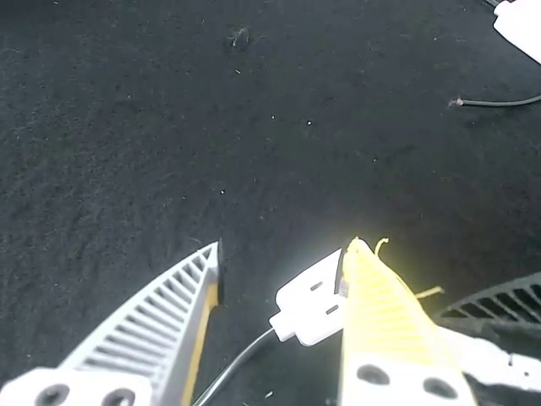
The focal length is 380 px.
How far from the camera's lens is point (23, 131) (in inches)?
10.11

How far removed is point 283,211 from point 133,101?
135 mm

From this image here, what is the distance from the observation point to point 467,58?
0.939ft

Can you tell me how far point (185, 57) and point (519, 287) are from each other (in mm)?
259

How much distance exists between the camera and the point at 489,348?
111 millimetres

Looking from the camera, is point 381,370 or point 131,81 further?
point 131,81

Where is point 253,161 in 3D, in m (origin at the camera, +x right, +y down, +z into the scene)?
(-0.005, -0.021, 0.241)

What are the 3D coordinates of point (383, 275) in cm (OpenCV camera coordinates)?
(3.4, 2.2, 10.7)

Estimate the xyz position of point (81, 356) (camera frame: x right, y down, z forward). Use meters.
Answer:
(-0.037, 0.033, 0.079)

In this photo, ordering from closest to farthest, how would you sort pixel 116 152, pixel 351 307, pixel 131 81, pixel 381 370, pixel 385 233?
pixel 381 370, pixel 351 307, pixel 385 233, pixel 116 152, pixel 131 81

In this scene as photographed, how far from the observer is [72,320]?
0.19 meters

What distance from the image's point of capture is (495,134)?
0.818 feet

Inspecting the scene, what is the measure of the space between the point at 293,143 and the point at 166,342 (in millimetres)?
180

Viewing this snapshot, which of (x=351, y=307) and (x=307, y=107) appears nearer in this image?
(x=351, y=307)

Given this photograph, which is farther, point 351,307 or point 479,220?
point 479,220

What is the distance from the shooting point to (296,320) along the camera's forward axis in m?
0.18

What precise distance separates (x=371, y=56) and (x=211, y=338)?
22.7cm

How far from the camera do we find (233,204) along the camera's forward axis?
225 mm

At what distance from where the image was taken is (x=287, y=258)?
20.7 cm

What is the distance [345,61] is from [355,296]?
8.93 inches

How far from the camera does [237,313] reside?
0.19 metres

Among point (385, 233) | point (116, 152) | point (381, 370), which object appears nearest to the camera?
point (381, 370)

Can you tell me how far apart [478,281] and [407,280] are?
0.04m
